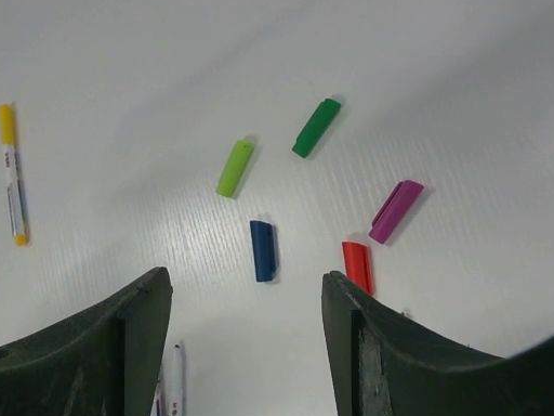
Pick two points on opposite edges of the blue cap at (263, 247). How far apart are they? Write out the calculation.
Real size ≈ 4.0 cm
Opposite edges: (261, 221), (266, 281)
Size in the image = √((266 - 261)² + (281 - 221)²) = 60 px
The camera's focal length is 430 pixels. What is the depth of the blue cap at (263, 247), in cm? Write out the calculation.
Distance from the camera = focal length × real size / size in the image = 430 × 4.0 / 60 = 28.7 cm
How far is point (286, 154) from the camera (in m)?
0.293
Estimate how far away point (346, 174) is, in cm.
27.4
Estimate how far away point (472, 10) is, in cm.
25.4
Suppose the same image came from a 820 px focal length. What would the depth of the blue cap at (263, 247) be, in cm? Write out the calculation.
Distance from the camera = focal length × real size / size in the image = 820 × 4.0 / 60 = 54.7 cm
